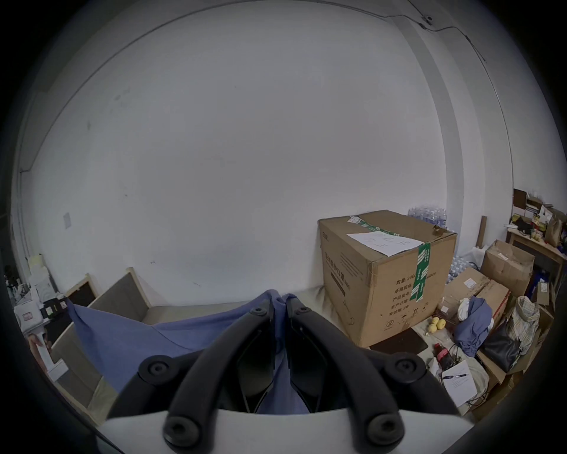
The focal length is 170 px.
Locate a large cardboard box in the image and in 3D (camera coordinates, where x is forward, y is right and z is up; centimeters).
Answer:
(383, 276), at (50.8, 35.2, -17.3)

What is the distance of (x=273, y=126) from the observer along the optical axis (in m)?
0.879

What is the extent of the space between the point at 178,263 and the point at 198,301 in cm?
32.6

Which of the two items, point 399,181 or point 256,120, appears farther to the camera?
point 399,181

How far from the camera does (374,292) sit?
1.713 feet

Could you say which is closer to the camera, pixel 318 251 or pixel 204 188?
pixel 204 188

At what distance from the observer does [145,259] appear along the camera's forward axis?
3.070ft

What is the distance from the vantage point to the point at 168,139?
790mm

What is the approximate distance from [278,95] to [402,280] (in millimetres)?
1171

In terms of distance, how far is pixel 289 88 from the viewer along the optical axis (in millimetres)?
824

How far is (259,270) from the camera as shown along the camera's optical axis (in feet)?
3.565

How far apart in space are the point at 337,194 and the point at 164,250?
1216mm

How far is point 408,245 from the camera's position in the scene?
52.1 cm

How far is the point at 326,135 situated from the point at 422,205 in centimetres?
107.5

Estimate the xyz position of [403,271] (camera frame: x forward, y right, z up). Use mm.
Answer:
(514, 452, -165)

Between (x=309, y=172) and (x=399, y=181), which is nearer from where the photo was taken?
(x=309, y=172)

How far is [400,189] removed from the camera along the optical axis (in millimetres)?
1100

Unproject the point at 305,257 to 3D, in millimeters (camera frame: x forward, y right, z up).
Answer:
(1119, 151, -202)
